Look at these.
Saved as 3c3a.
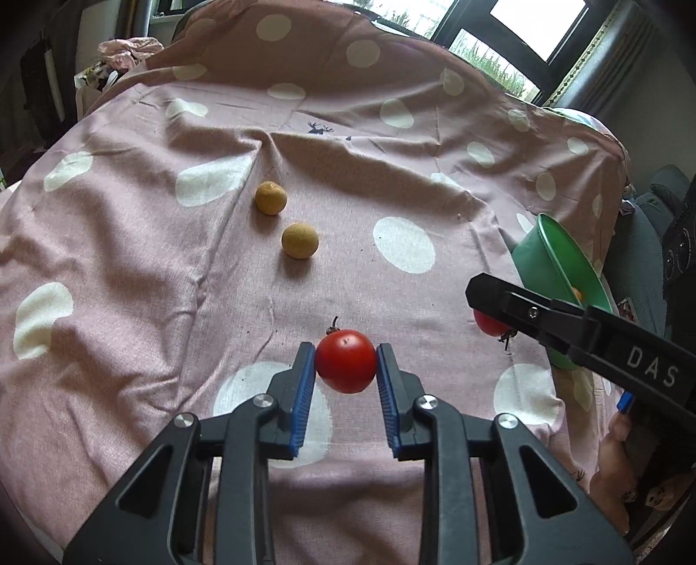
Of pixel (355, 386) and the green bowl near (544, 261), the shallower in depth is pixel (355, 386).
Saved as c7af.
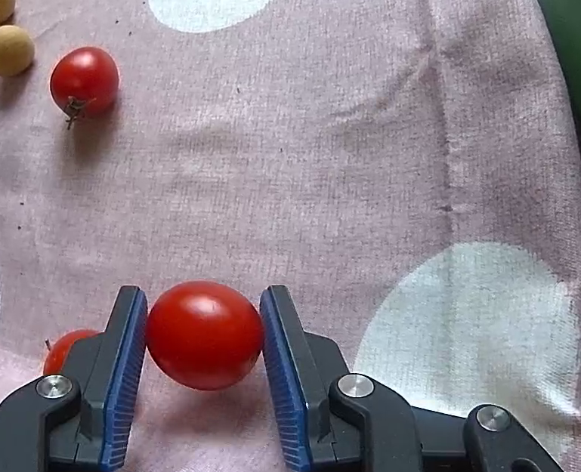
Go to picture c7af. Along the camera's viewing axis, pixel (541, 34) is 11.2 centimeters out.
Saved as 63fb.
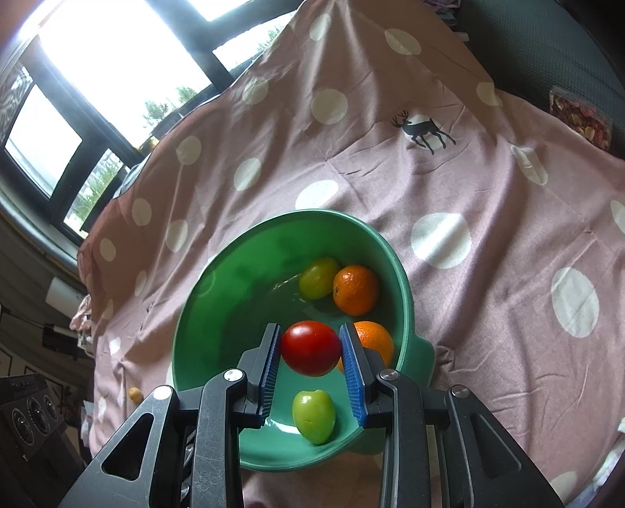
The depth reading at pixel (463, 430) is 4.7 centimeters.
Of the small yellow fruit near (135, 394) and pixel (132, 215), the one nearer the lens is the small yellow fruit near (135, 394).
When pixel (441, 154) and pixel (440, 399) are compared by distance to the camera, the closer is pixel (440, 399).
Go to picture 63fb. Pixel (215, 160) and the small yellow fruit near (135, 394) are 47.4 centimeters apart.
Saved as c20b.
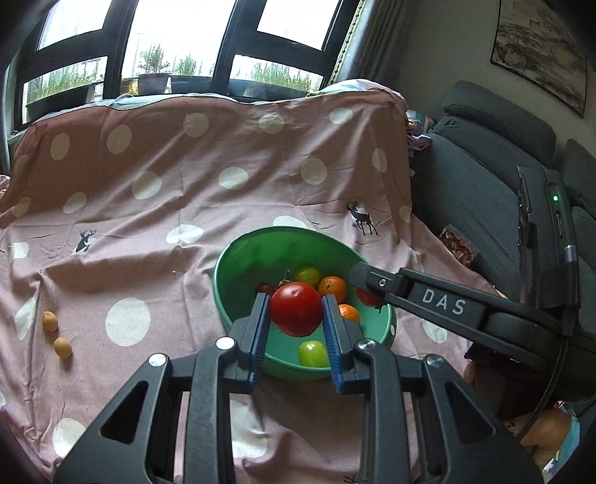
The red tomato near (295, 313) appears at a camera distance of 11.0 centimeters.
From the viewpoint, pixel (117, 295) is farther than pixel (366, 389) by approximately 16.3 centimeters.
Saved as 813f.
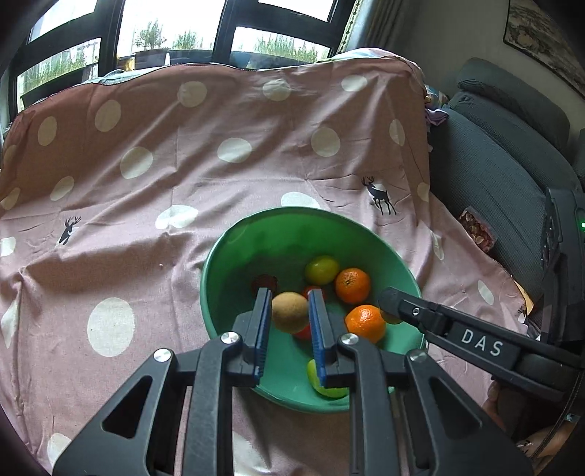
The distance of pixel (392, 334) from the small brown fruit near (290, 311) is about 14.7 centimeters.
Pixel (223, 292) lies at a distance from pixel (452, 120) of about 84.1 centimeters.
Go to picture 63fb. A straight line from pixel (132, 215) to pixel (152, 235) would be 8.7 centimeters long.
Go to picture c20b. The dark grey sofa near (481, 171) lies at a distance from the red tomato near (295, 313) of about 82.3 centimeters.
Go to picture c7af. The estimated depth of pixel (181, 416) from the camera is 12.8 centimeters.
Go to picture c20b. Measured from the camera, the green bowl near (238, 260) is 27.9 centimeters away.
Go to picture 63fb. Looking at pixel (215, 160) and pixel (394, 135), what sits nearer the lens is pixel (394, 135).
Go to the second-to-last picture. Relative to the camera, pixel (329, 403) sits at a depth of 20.5 centimeters.
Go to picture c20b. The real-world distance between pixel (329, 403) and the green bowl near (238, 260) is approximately 20.2 centimeters.
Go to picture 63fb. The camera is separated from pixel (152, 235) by 49.3 centimeters.
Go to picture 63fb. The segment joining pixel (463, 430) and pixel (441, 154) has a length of 32.6 centimeters.
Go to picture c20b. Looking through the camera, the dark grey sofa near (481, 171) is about 56.7 centimeters away.
